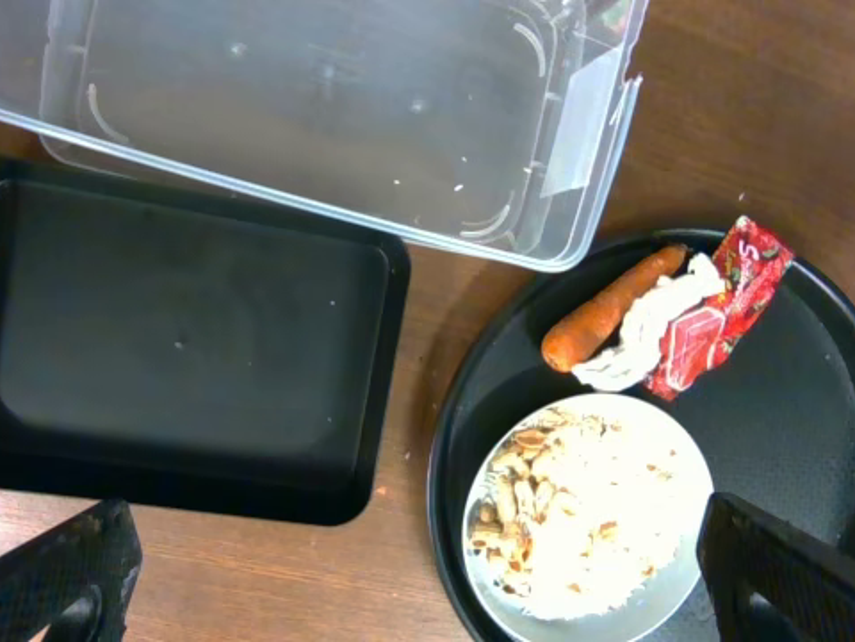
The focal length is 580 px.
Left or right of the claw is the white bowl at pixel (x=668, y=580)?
right

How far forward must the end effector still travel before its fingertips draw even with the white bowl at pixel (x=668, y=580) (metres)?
approx. 0.228 m

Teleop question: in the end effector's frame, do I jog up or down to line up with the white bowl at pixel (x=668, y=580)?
down

